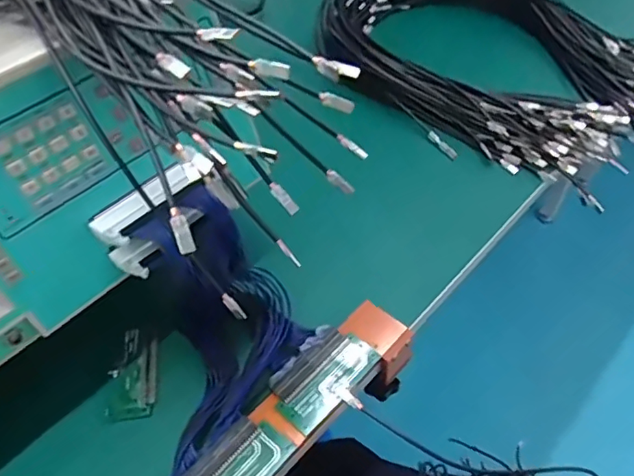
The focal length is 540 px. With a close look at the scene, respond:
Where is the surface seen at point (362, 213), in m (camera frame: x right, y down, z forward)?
(0.065, -0.032, 0.756)

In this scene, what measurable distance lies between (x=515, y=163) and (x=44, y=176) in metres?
0.493

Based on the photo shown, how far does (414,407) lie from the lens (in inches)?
55.51

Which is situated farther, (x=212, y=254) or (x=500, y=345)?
(x=500, y=345)

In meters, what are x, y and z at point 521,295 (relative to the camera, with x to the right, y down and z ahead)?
(0.517, 0.144, 1.311)

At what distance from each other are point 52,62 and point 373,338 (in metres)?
0.339

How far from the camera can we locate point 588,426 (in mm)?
1407

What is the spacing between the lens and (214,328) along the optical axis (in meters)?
0.495

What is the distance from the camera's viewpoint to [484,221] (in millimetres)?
688

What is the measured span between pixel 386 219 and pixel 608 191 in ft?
2.219

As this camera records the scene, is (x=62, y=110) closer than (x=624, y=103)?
Yes

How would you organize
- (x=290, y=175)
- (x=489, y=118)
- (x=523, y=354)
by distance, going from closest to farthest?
(x=489, y=118)
(x=290, y=175)
(x=523, y=354)

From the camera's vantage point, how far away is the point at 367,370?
46.3cm

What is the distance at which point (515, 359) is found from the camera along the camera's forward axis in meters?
1.368

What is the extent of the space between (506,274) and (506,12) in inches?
25.28

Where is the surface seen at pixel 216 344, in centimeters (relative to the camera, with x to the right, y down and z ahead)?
(-9.0, 9.8, 48.8)

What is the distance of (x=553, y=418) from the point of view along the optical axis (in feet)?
4.605

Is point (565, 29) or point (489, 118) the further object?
point (565, 29)

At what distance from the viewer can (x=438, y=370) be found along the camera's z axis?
1.411 m

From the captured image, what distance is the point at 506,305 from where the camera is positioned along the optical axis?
1328mm

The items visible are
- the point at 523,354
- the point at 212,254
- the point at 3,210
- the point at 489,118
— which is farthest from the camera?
the point at 523,354

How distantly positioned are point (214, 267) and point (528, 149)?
0.410 m

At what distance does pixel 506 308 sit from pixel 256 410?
103.4 centimetres
